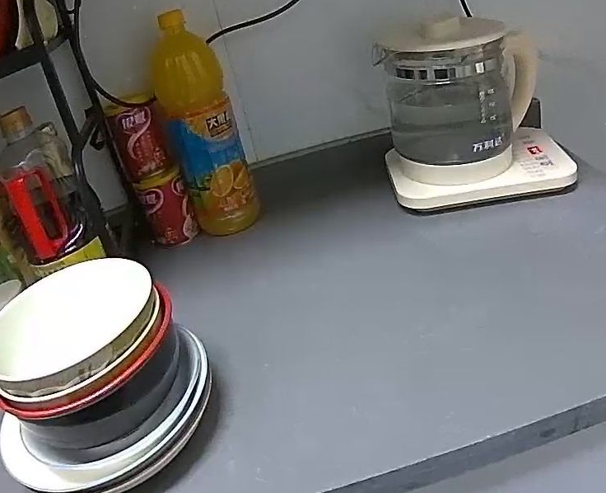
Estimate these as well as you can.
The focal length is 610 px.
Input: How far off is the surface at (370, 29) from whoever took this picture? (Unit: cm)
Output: about 78.3 cm
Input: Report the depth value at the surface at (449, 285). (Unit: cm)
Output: about 56.9 cm
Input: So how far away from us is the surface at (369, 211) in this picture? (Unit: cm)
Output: about 73.8 cm
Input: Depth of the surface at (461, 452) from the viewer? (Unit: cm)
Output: about 41.0 cm
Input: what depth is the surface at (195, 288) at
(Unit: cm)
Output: about 67.5 cm
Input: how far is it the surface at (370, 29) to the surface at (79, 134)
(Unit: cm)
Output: about 39.9 cm
